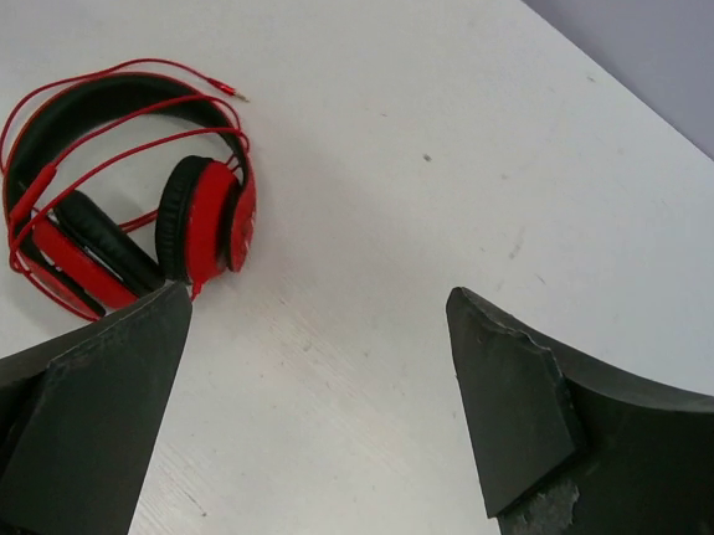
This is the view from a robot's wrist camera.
**Question:** If I wanted my jaws lined up with the red ear cup at (68, 256), how far would I slide sideways?
Options: right 0.153 m | left 0.153 m
**Answer:** left 0.153 m

**Question:** How far ahead, along the approach direction, is the red ear cup at (68, 256) from the gripper fingers?
Options: 0.020 m | 0.043 m | 0.194 m | 0.092 m
**Answer:** 0.092 m

